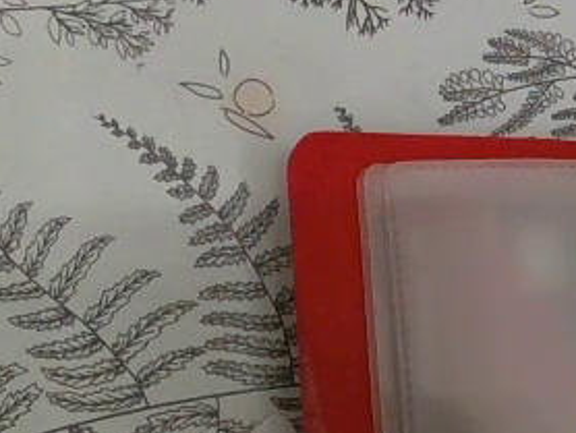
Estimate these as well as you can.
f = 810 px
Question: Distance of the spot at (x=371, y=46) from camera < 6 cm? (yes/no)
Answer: no

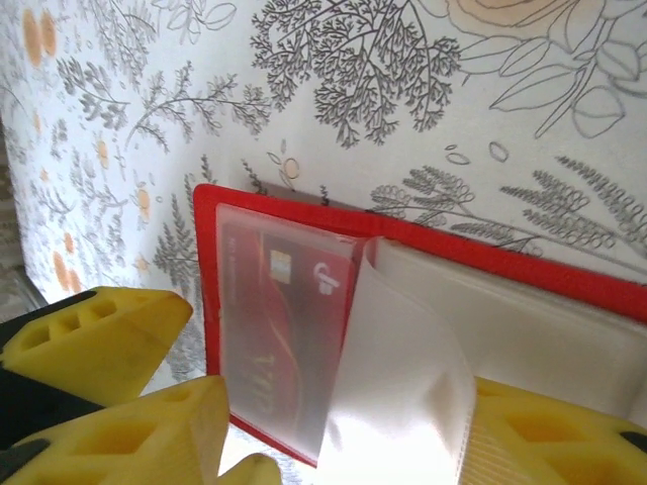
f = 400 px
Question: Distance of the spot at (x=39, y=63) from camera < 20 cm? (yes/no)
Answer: no

